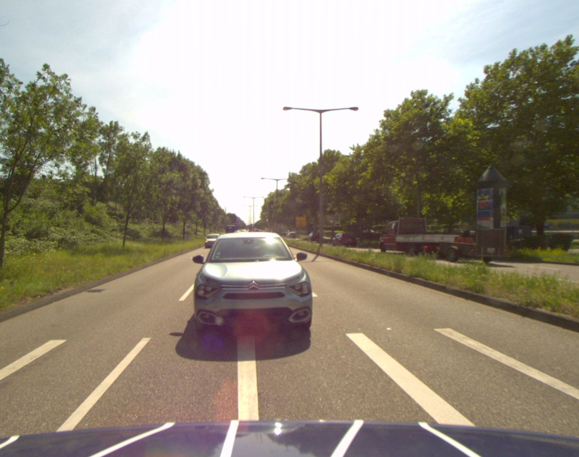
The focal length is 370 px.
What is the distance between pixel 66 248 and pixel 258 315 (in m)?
20.2

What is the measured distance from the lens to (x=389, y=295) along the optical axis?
9441 mm

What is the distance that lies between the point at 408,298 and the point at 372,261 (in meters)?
4.94

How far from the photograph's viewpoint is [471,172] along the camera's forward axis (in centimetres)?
3304

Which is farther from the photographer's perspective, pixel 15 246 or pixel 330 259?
pixel 330 259

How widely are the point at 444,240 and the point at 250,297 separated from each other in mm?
18117

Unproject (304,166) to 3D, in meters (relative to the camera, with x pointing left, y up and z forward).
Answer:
(-2.29, 12.67, 76.41)

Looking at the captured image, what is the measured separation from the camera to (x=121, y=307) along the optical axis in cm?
785

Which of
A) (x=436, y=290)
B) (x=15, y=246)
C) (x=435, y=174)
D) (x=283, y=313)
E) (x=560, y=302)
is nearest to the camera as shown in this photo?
(x=283, y=313)

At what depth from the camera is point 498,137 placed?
3089 cm

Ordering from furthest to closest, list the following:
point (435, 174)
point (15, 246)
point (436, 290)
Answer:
point (435, 174), point (15, 246), point (436, 290)

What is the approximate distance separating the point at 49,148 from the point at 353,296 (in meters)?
13.5

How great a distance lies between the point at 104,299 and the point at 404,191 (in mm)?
27213

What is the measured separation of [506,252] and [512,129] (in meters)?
17.8

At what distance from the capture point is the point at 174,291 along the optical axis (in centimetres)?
1029

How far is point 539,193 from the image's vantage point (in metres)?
28.5

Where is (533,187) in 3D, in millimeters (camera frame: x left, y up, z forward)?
(-15696, 2691, 27021)

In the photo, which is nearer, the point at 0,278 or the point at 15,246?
the point at 0,278

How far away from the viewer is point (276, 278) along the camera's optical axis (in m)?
5.30

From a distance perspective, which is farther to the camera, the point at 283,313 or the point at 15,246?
the point at 15,246

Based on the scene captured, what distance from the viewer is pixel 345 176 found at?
4376 centimetres

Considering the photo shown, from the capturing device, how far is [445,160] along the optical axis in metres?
27.9

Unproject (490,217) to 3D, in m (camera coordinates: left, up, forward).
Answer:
(-11.31, 0.59, 23.31)
